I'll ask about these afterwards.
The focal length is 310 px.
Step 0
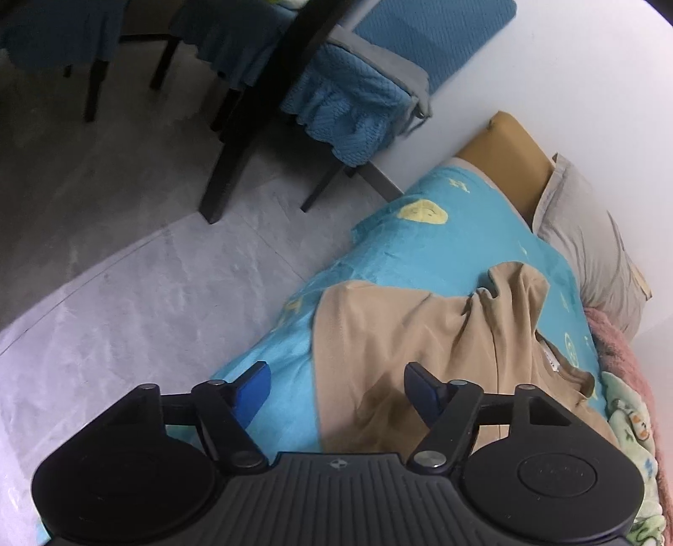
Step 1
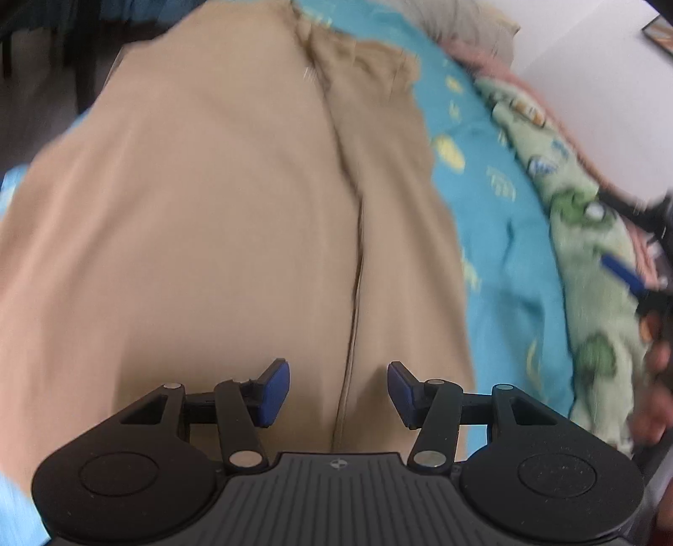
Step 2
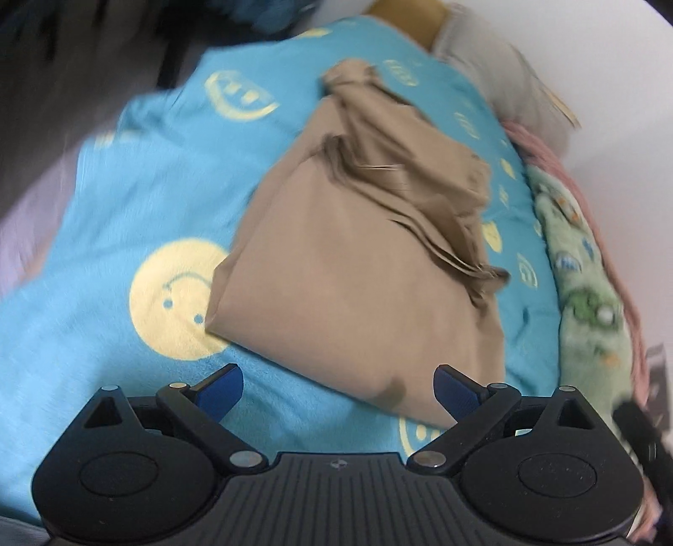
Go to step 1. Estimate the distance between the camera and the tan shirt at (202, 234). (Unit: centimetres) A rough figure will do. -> 16 cm
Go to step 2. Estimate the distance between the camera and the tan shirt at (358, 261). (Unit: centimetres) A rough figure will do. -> 21 cm
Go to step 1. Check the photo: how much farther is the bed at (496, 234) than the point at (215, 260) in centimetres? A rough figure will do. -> 20 cm
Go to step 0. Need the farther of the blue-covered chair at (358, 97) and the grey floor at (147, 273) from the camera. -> The blue-covered chair
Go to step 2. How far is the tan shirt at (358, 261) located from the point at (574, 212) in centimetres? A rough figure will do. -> 80 cm
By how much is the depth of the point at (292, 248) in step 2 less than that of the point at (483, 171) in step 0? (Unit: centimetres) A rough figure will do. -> 58 cm
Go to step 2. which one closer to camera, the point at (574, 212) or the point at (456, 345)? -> The point at (456, 345)
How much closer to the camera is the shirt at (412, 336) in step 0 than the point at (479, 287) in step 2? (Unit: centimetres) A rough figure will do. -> 6 cm
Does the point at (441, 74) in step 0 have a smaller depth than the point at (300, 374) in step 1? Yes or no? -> No
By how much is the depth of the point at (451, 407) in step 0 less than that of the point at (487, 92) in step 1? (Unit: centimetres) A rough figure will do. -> 53 cm
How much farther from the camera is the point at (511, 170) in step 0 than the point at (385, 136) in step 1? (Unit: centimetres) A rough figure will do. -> 46 cm
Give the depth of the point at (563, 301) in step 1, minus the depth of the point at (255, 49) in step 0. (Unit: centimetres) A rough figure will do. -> -15 cm
